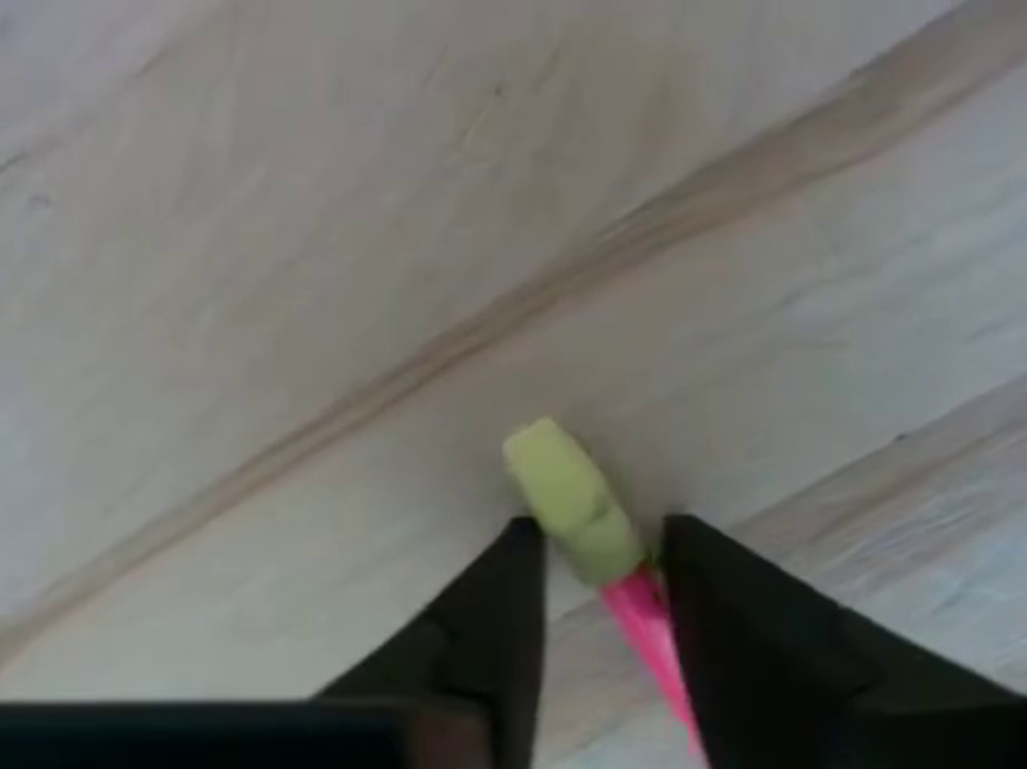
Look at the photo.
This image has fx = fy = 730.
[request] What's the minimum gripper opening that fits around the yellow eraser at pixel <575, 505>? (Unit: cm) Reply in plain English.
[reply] Edge to edge, the yellow eraser at pixel <575, 505> spans 1.1cm.
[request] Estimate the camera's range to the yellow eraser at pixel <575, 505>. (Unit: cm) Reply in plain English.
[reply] The estimated depth of the yellow eraser at pixel <575, 505> from the camera is 9.9cm.
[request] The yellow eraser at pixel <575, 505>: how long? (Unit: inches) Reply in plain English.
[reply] The estimate for the length of the yellow eraser at pixel <575, 505> is 1.0in.
